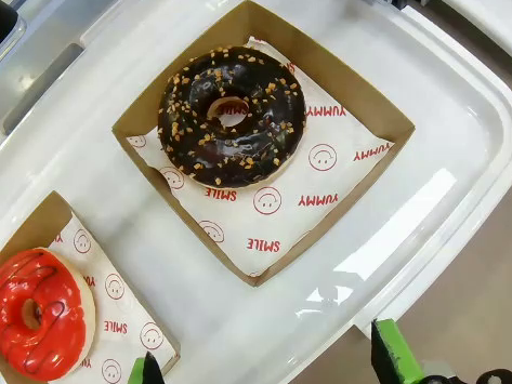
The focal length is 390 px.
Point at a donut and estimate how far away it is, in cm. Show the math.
Position in the image: (223, 157)
Opposite edges: (158, 117), (304, 117)
Span in pixels = 304 − 158 = 146 px
Actual span ≈ 8.9 cm
Distance from the camera = focal length × actual span / span in pixels = 390 × 8.9 / 146 = 23.8 cm
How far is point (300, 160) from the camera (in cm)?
23.7
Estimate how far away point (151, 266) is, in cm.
25.6
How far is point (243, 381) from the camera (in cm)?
22.4
